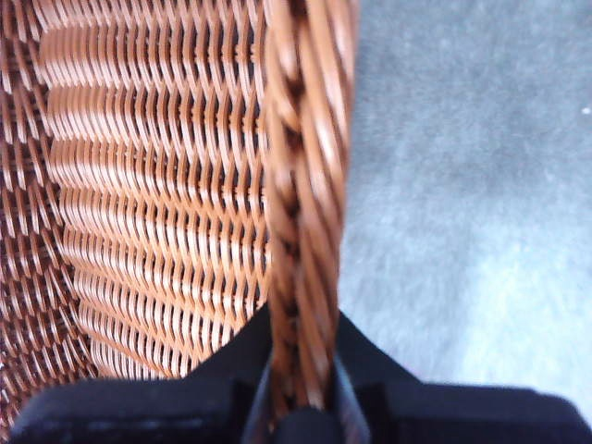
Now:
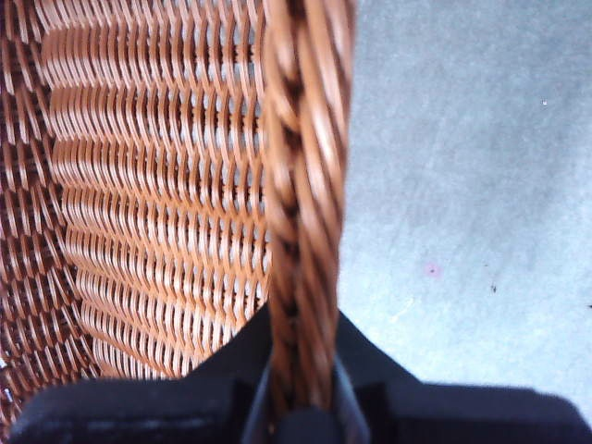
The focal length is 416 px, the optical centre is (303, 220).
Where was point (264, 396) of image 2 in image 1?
on the gripper
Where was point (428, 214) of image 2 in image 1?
[395, 293]
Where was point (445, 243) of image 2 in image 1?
[425, 336]
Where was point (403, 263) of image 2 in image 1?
hidden
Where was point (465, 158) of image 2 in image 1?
[446, 208]
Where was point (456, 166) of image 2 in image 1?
[432, 221]
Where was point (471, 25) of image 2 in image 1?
out of view
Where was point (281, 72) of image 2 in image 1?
moved
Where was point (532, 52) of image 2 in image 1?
[556, 14]
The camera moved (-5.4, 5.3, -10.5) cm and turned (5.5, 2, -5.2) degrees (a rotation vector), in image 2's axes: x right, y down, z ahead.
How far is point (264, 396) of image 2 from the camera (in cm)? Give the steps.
Match in image 1: it moves with the camera, so can't triangulate
Depth by eye ≈ 7.6 cm
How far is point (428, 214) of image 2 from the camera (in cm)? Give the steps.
Match in image 1: (395, 293)
Lens distortion: small
Without the rotation = (395, 293) rotated by (-5.5, -2, 5.2) degrees = (373, 342)
Disparity in y = 342 − 214 = 128 px
Pixels from centre = 342 − 220 = 122 px
Depth = (focal length × move down − pixels from centre × move ahead) ÷ disparity = (416 × 5.3 − 122 × (-10.5)) ÷ 128 = (2204.8 − (-1281)) ÷ 128 = 3485.8 ÷ 128 = 27.2 cm
